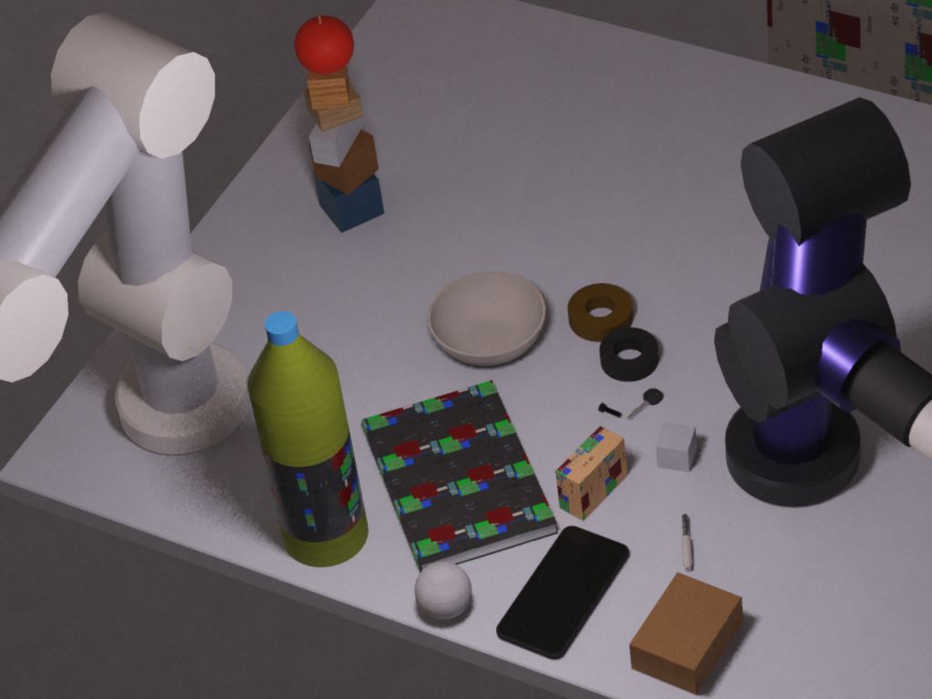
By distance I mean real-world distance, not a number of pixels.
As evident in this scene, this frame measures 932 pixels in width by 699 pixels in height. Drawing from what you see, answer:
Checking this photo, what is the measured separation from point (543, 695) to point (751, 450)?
1.061 m

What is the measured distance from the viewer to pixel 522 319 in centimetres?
298.4

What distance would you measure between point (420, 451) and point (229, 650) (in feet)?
3.624

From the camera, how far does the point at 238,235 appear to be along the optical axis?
10.289 ft

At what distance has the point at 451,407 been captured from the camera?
2.896 metres

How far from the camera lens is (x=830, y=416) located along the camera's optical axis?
2760mm

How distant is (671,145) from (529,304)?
1.024 feet

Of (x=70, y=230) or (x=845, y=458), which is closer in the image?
(x=70, y=230)

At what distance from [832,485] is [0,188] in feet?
7.207

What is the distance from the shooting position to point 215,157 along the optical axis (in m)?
4.596

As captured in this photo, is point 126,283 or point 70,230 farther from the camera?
point 126,283

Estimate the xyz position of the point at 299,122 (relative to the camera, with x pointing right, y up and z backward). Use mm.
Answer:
(-196, 268, -3259)

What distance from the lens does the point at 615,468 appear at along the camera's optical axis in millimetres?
2800

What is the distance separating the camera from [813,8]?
419.3 cm

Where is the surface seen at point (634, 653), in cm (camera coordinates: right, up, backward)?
(16.1, -29.0, -263.7)

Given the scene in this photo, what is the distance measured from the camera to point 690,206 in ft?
10.151
